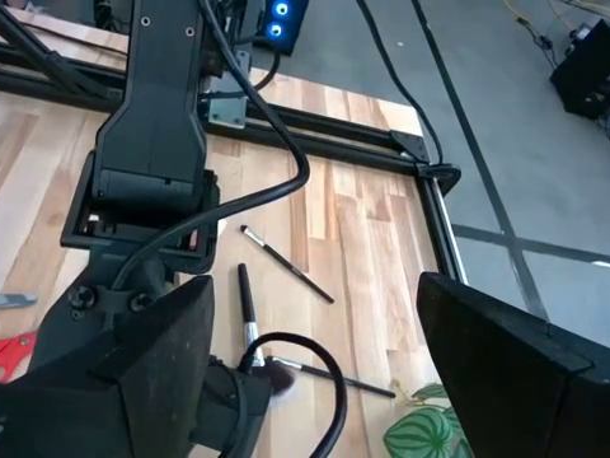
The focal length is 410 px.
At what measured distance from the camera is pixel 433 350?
109 mm

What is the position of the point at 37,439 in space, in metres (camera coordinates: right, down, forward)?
(-0.027, 0.022, 0.041)

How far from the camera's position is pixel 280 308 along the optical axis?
1.491 ft

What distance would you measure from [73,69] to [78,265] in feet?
0.865

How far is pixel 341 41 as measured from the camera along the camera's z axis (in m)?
2.652

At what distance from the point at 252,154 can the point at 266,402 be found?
1.248 feet

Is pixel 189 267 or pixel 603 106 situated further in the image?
pixel 603 106

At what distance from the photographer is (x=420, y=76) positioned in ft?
8.865

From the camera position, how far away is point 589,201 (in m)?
2.444

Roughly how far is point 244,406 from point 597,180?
3042 millimetres

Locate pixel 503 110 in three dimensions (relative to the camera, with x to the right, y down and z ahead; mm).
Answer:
(1319, -790, 2797)

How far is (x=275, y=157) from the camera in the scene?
58.9 cm

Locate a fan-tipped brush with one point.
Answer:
(277, 374)

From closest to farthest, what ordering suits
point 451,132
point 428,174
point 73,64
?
point 73,64
point 428,174
point 451,132

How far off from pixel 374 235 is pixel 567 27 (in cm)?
471.8

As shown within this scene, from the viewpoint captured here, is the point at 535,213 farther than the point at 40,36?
Yes

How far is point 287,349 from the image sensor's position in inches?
16.91

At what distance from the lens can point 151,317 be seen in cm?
7.9
